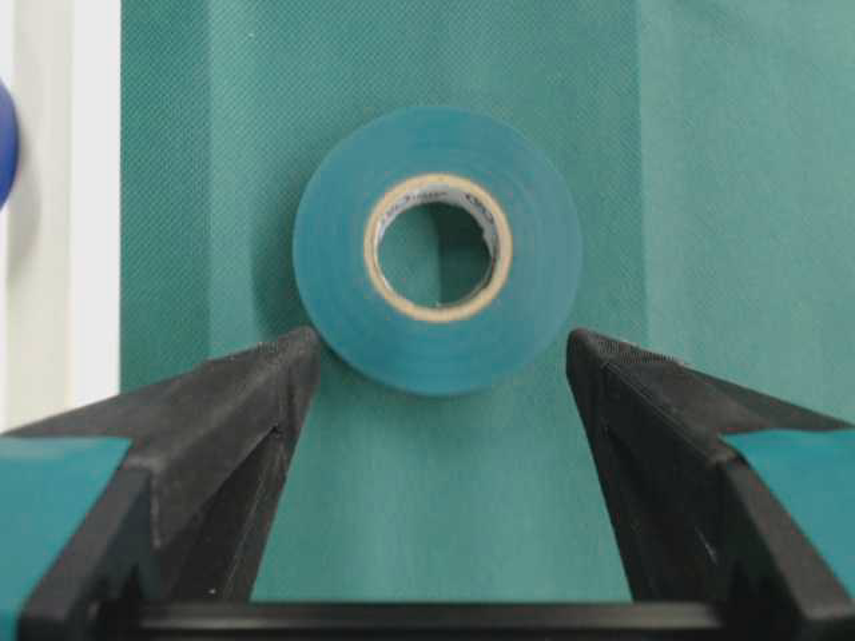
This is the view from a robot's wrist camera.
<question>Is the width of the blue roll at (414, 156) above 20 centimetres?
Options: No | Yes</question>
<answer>No</answer>
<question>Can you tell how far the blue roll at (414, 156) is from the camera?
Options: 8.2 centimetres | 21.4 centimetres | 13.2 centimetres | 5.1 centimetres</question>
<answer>21.4 centimetres</answer>
